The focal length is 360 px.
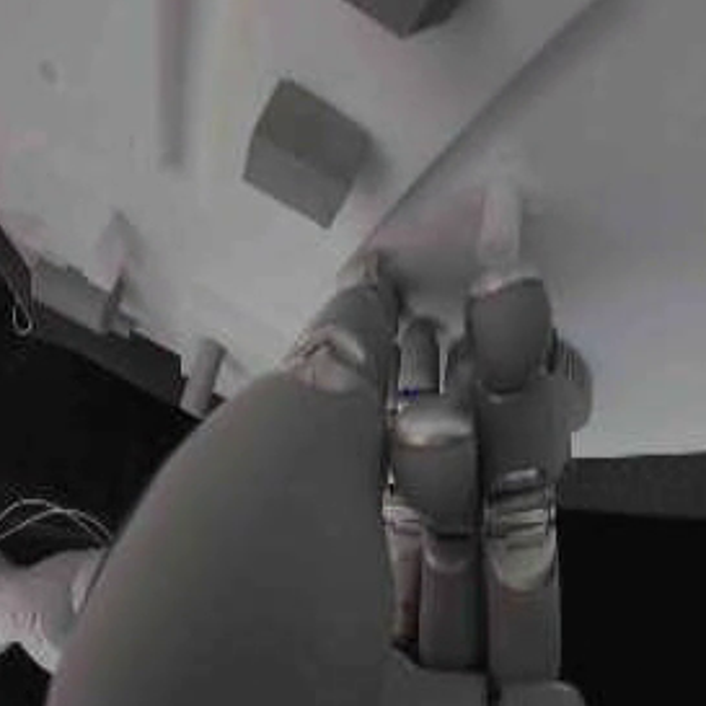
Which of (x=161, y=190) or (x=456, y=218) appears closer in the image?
(x=456, y=218)

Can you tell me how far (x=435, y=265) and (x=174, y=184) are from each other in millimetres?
94

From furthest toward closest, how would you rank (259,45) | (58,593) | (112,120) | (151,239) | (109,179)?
(58,593) → (151,239) → (109,179) → (112,120) → (259,45)

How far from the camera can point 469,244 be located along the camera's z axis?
0.099 m

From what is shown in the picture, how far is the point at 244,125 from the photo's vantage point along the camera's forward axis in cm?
8.4

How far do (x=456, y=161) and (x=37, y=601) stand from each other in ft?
1.254

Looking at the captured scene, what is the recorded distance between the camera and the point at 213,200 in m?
0.114

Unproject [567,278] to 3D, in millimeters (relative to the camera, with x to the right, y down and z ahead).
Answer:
(63, -19, 93)

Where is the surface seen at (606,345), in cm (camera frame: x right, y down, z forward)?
(8.8, -0.6, 10.5)

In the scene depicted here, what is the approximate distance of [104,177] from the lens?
0.367 feet

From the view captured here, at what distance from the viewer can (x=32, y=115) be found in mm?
82

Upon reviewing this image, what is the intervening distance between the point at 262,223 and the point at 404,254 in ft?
0.158

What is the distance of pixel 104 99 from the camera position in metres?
0.077

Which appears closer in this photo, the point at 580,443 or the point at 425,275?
the point at 425,275

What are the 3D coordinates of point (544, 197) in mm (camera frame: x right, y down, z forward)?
(47, -32, 78)

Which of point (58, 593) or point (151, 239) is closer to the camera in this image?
point (151, 239)

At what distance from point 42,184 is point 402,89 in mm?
156

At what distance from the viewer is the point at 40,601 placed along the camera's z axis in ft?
0.613

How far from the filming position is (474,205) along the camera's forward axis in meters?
0.088

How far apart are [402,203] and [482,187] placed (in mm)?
23

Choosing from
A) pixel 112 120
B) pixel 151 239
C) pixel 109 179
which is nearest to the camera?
pixel 112 120

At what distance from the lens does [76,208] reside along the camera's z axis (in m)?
0.123

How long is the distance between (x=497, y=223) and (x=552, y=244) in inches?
0.87
